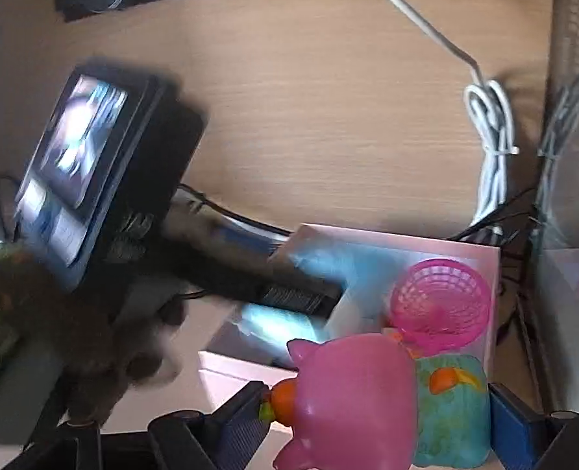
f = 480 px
- Where along the depth axis is pixel (x=56, y=336), counting from the camera in millimeters? A rough figure will do.
- About 169 mm.
- Which object, pixel (x=535, y=103) or pixel (x=245, y=114), has more distance to the camera?
- Pixel (x=245, y=114).
- Tell which is farther away: pixel (x=549, y=372) or pixel (x=138, y=306).
- Pixel (x=549, y=372).
- Determine whether pixel (x=265, y=278) is positioned farther from the camera than pixel (x=267, y=142).
- No.
